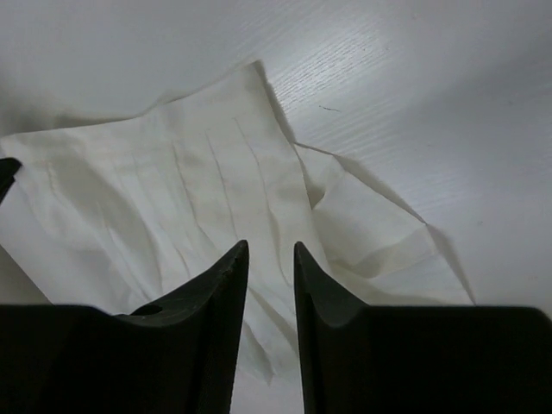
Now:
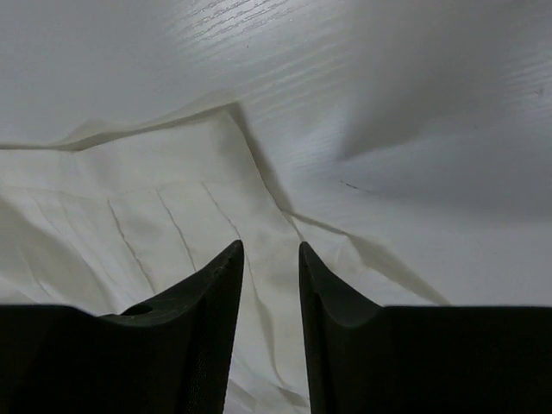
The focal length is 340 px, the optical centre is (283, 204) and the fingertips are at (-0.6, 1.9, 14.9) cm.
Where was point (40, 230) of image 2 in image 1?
[112, 188]
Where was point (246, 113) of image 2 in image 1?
[264, 66]
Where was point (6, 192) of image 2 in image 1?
[92, 160]
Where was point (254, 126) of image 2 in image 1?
[268, 73]
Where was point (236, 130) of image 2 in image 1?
[257, 78]
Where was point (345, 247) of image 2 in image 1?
[332, 165]
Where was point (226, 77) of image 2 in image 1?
[251, 42]
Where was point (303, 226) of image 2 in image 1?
[301, 150]
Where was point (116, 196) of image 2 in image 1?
[177, 137]
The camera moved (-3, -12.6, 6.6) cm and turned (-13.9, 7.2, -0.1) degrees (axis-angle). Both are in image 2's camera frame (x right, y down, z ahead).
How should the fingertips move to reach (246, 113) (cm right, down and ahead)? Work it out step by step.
In image 1: (264, 66)
Lens distortion: small
Without the rotation = (264, 66) rotated by (13.9, -7.2, 0.1) degrees = (215, -47)
Disparity in y = -47 − 113 = -160 px
Pixels from centre = -47 − 204 = -251 px
Depth = (focal length × move down − pixels from centre × move ahead) ÷ disparity = (340 × (-12.6) − (-251) × 6.6) ÷ (-160) = (-4284 − (-1656.6)) ÷ (-160) = -2627.4 ÷ (-160) = 16.4 cm
Right of the camera = (x − centre x) × depth ÷ focal length = (246 − 283) × 16.4 ÷ 340 = -1.8 cm
Down from the camera = (y − centre y) × depth ÷ focal length = (113 − 204) × 16.4 ÷ 340 = -4.4 cm
Offset = (right, down, depth) − fingertips = (-1.8, -4.4, 16.4) − (-0.6, 1.9, 14.9) = (-1.2, -6.3, 1.5) cm
Would closing now pinch that exact spot? no
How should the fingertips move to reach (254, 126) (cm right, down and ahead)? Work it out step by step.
In image 1: (268, 73)
Lens distortion: small
Without the rotation = (268, 73) rotated by (13.9, -7.2, 0.1) degrees = (220, -37)
Disparity in y = -37 − 126 = -163 px
Pixels from centre = -37 − 204 = -241 px
Depth = (focal length × move down − pixels from centre × move ahead) ÷ disparity = (340 × (-12.6) − (-241) × 6.6) ÷ (-163) = (-4284 − (-1590.6)) ÷ (-163) = -2693.4 ÷ (-163) = 16.5 cm
Right of the camera = (x − centre x) × depth ÷ focal length = (254 − 283) × 16.5 ÷ 340 = -1.4 cm
Down from the camera = (y − centre y) × depth ÷ focal length = (126 − 204) × 16.5 ÷ 340 = -3.8 cm
Offset = (right, down, depth) − fingertips = (-1.4, -3.8, 16.5) − (-0.6, 1.9, 14.9) = (-0.8, -5.7, 1.6) cm
Would closing now pinch that exact spot? no
